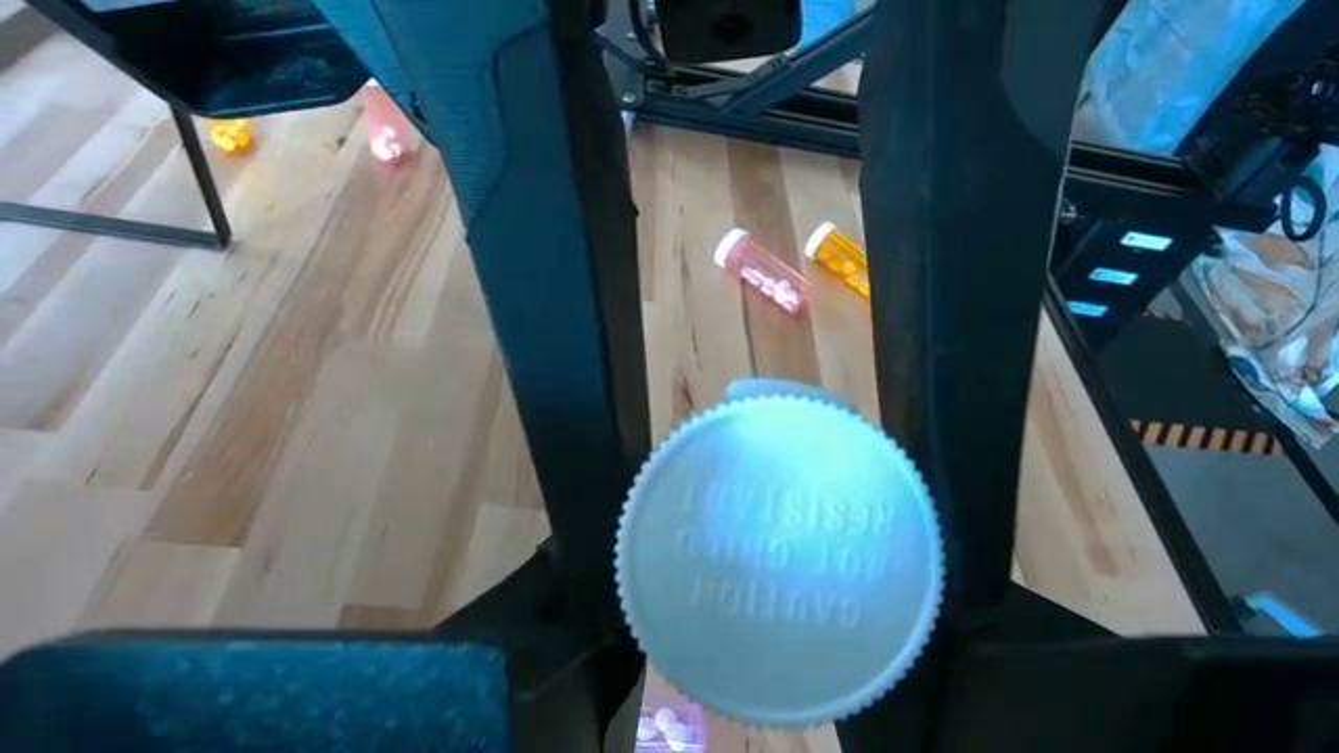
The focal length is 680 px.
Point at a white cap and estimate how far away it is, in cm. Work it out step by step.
Location: (779, 553)
Opposite edges: (616, 560), (942, 560)
Apparent size = 942 − 616 = 326 px
Real size ≈ 2.9 cm
Distance = focal length × real size / apparent size = 680 × 2.9 / 326 = 6.0 cm
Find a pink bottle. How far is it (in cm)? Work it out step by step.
Location: (745, 260)
Opposite edges: (722, 239), (805, 306)
Apparent size = √((805 − 722)² + (306 − 239)²) = 107 px
Real size ≈ 6.6 cm
Distance = focal length × real size / apparent size = 680 × 6.6 / 107 = 41.9 cm
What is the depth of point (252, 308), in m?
0.343
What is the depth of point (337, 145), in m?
0.439
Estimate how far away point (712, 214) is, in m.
0.469
